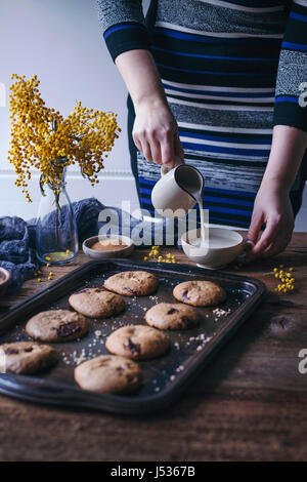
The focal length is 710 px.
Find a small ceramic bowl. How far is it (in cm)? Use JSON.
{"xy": [212, 250], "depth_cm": 122.5}
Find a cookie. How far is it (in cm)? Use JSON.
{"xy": [108, 374], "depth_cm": 94.1}
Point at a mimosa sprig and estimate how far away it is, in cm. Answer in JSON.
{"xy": [55, 137], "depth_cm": 119.3}
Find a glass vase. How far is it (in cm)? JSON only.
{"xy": [56, 227], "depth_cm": 127.0}
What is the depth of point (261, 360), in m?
0.996
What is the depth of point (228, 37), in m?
1.416
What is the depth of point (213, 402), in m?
0.921
